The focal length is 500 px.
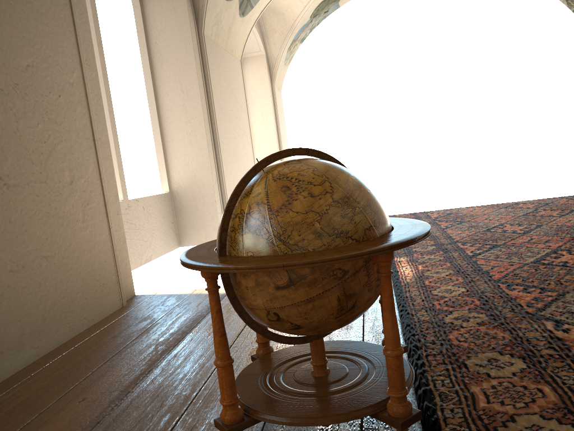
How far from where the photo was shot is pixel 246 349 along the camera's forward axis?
3.85m

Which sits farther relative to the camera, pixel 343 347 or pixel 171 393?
pixel 171 393

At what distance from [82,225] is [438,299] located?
11.7ft

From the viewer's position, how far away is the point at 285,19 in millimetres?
16399

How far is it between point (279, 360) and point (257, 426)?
40cm

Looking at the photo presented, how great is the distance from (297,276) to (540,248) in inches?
184

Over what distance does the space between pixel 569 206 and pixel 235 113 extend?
7.28m

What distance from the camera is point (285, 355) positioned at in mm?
2980

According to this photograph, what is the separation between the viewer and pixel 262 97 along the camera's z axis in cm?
1732

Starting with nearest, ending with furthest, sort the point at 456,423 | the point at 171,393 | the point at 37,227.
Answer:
the point at 456,423, the point at 171,393, the point at 37,227

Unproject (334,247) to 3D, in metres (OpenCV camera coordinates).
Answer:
(0.21, 0.09, 2.16)

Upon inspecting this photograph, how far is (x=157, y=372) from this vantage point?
11.9 ft

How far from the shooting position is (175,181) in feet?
32.8

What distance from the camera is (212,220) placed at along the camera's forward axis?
32.8 feet

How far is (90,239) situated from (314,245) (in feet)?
12.5

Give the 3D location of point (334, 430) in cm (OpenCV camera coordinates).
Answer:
(24, 104, 253)

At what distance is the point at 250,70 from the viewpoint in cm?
1725

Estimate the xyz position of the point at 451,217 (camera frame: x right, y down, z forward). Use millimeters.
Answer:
(3051, -148, 9218)

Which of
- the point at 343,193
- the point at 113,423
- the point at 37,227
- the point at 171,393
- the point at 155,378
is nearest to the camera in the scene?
the point at 343,193

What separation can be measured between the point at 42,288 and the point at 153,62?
21.3ft

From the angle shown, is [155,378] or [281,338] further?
[155,378]

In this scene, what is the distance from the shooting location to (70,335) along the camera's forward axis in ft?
15.6

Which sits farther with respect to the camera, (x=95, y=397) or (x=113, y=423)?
(x=95, y=397)
